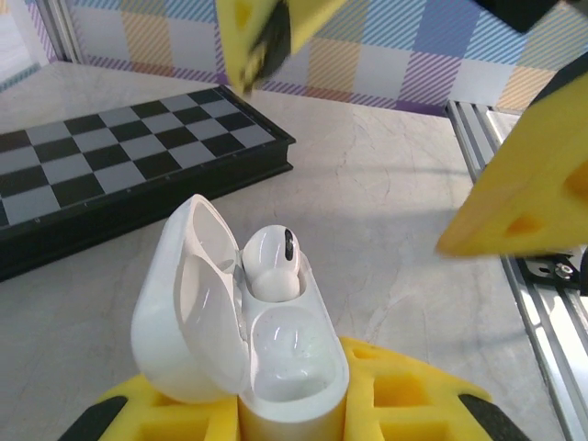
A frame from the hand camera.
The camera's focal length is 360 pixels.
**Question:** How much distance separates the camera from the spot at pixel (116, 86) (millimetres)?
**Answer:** 595

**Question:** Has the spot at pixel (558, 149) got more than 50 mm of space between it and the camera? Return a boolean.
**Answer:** True

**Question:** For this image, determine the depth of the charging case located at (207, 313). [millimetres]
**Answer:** 65

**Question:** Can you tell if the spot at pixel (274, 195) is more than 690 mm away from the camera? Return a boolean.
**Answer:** False

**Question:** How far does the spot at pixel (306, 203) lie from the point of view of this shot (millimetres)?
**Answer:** 418

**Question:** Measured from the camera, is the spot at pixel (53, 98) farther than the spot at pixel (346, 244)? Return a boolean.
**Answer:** True

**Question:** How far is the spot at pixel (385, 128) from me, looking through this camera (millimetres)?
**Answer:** 564

